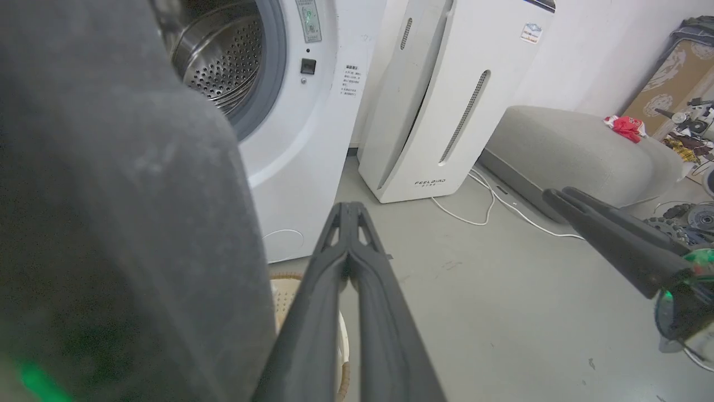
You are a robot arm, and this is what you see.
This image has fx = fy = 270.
Checking: how far is point (409, 64) from my camera right now?
A) 0.570 m
B) 0.400 m
C) 1.159 m
D) 0.813 m
D

I'd like the distance from the camera to the washing machine door at (272, 75).
A) 0.403 m
B) 0.242 m
A

What's the range from the camera to point (314, 121)?
A) 0.287 m
B) 0.748 m
C) 0.464 m
C

Estimate depth: point (628, 67).
A) 2.467 m
B) 1.490 m
B

I'd like the distance from the camera to point (639, 365).
A) 0.194 m
B) 0.701 m
C) 0.369 m
B

Which object lies further away from the lens, point (541, 208) or point (622, 53)?
A) point (622, 53)
B) point (541, 208)
A

